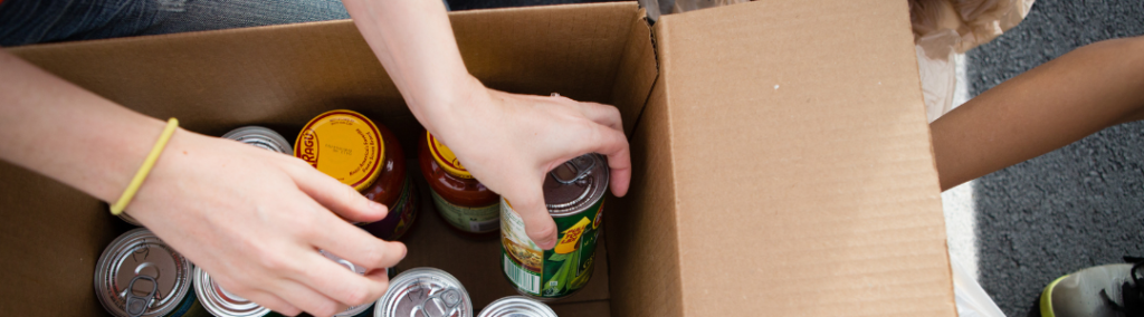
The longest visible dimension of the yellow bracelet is 5.9 centimeters.
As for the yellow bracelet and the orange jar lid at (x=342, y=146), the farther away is the orange jar lid.
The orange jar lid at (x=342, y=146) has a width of 6.9 centimeters.
